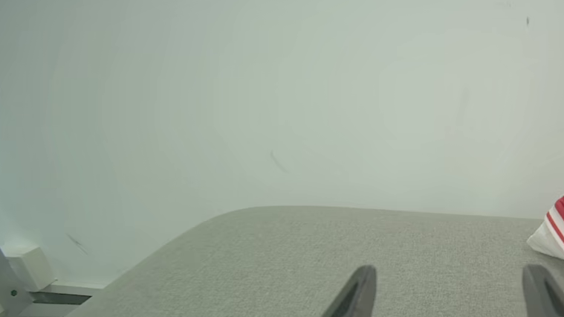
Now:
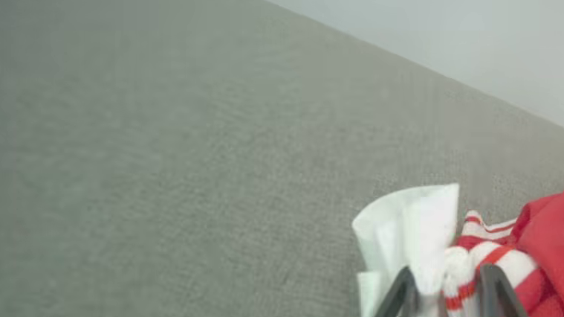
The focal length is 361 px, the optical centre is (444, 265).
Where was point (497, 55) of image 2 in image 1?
[517, 183]
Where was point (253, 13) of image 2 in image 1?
[332, 227]
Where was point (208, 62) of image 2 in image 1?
[317, 282]
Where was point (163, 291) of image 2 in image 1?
out of view
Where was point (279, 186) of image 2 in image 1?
out of view
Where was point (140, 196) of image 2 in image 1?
out of view
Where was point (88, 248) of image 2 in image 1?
out of view
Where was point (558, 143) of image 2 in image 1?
out of view
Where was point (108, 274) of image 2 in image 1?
out of view
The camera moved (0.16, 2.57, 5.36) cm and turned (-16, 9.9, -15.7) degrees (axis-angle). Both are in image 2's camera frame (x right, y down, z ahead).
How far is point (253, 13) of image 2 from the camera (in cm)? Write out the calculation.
Match in image 1: (332, 227)
Lens distortion: too large to triangulate
Estimated depth ≈ 30.8 cm
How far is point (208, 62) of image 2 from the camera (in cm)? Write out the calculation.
Match in image 1: (317, 282)
Lens distortion: too large to triangulate
Estimated depth ≈ 23.1 cm
